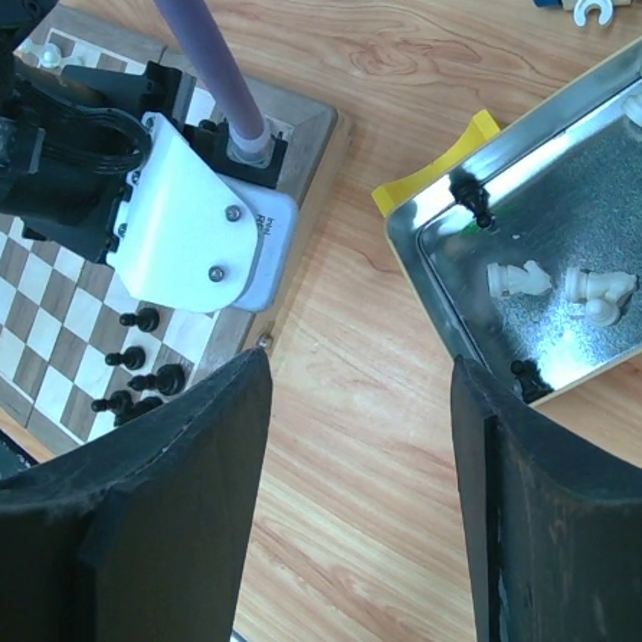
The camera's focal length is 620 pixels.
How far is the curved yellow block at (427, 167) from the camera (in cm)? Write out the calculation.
Actual span ≈ 7.4 cm
Edges: (377, 205), (493, 119)
Apparent span = sqrt((493 - 377)^2 + (205 - 119)^2) = 144 px
Distance from the camera = focal length * actual span / apparent span = 620 * 7.4 / 144 = 31.9 cm
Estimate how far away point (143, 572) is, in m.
0.069
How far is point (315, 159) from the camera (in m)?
0.352
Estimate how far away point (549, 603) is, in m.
0.064
